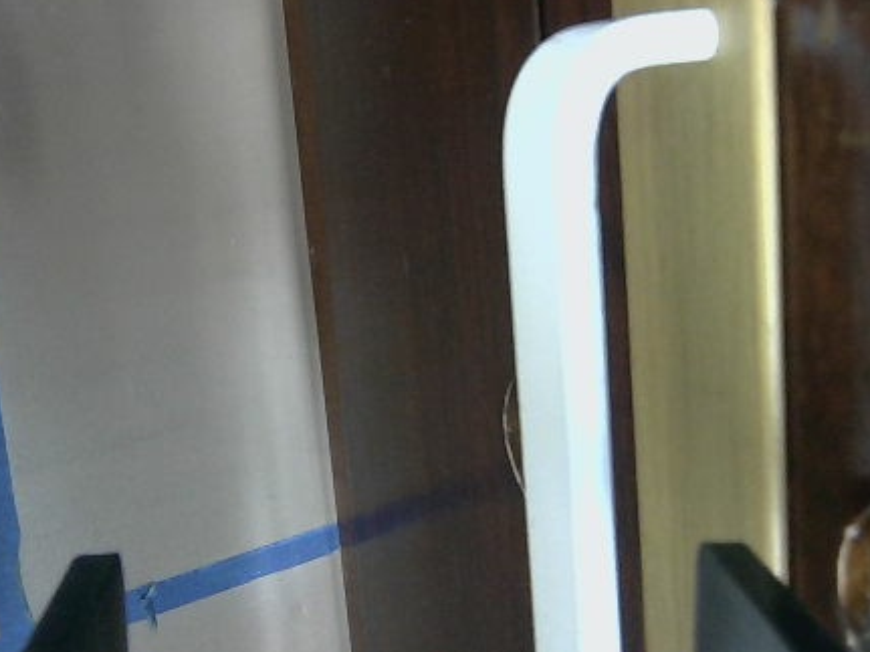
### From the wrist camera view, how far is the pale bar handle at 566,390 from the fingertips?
I estimate 1.9 inches.

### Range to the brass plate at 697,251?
Roughly 5.8 inches.

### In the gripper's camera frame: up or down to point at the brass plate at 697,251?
In the picture, up.

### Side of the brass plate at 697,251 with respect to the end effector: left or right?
Right for the brass plate at 697,251.

